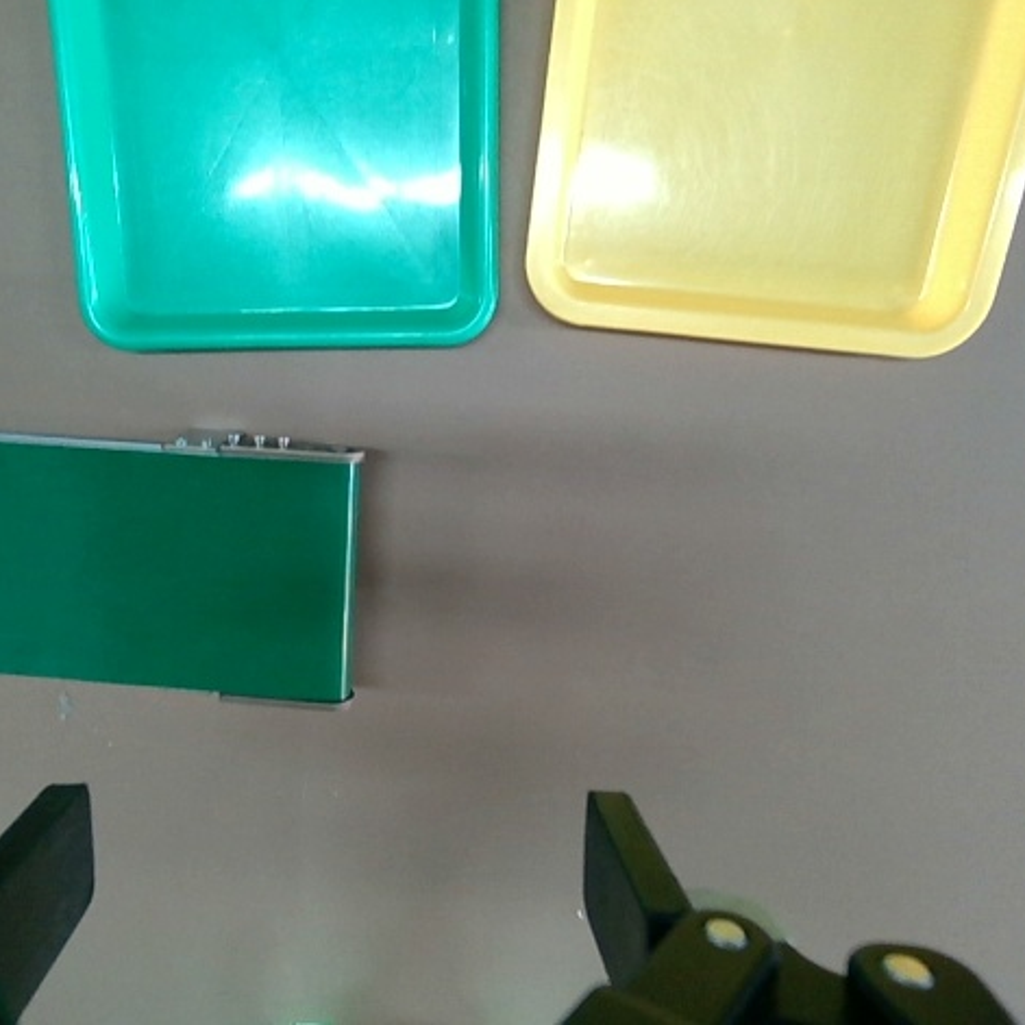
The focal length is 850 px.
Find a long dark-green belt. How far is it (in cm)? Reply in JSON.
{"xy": [29, 558], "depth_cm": 50.3}
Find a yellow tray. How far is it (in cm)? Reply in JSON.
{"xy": [786, 157], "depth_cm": 48.4}
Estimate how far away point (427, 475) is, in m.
0.548
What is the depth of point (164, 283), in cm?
52.6
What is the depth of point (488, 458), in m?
0.543
